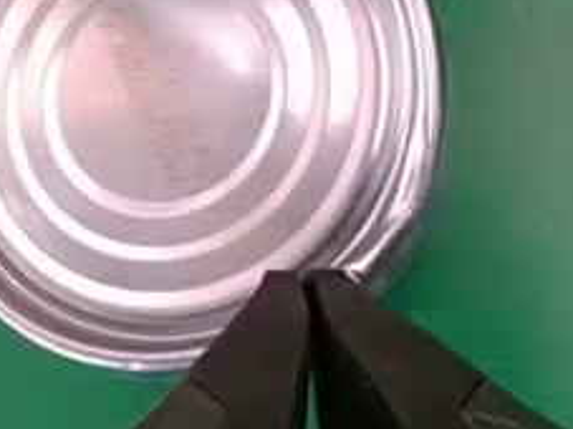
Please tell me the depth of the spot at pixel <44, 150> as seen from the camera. About 12.8 cm.
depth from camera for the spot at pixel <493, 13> About 12.7 cm.
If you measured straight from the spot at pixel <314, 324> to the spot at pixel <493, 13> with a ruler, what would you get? About 6.2 cm.
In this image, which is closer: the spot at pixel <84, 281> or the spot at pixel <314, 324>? The spot at pixel <314, 324>.
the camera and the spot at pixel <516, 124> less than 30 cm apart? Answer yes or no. Yes.
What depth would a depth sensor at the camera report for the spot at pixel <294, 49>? About 12.3 cm.
